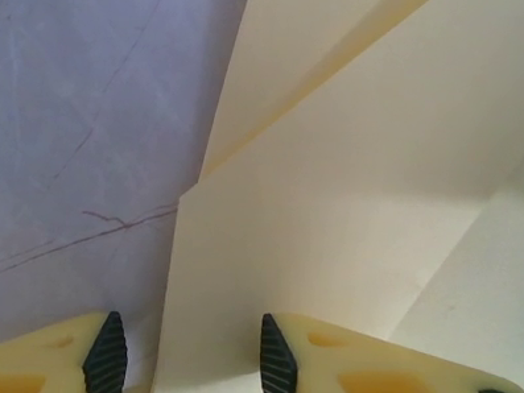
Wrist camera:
Prompt: Distance the end effector must still advance to draw even with the yellow paper near <519, 306> in metres? Answer in a sentence.
Response: For the fingertips to be even with the yellow paper near <519, 306>, the arm must advance 0.028 metres.

Prompt: Which way should I jog the tool to line it up with the yellow paper near <519, 306>, left or right? Answer in a sentence.
Response: For alignment with the yellow paper near <519, 306>, the direction of travel is right.

